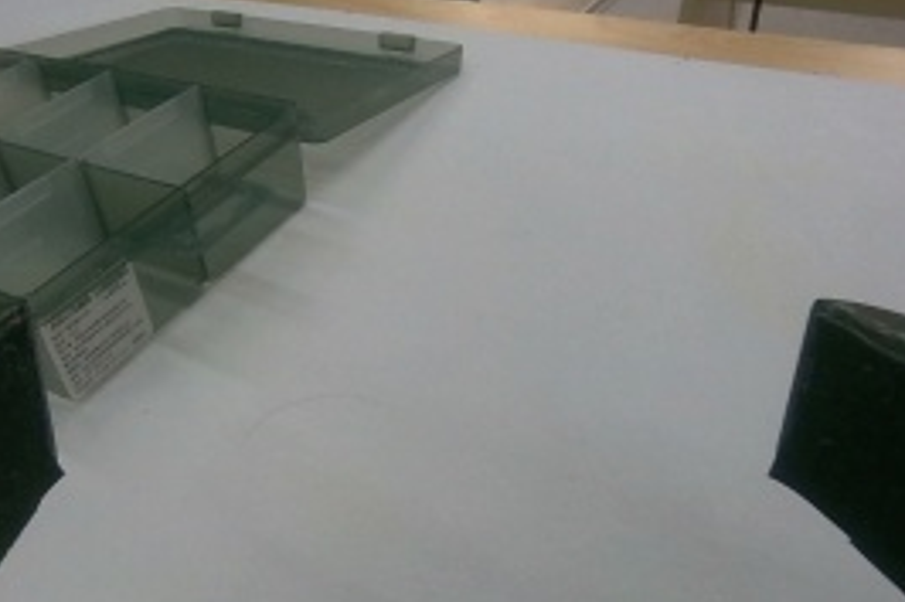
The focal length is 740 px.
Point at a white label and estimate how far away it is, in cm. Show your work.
Pixel: (96, 331)
Edges: (53, 366), (141, 297)
Span in the image = √((141 - 53)² + (366 - 297)²) = 112 px
Real span ≈ 3.4 cm
Distance from the camera = focal length · real span / span in the image = 740 · 3.4 / 112 = 22.5 cm
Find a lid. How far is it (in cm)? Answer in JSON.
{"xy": [341, 73], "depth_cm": 39.2}
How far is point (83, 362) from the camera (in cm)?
22.0
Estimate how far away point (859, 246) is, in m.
0.248
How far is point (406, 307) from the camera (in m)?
0.247
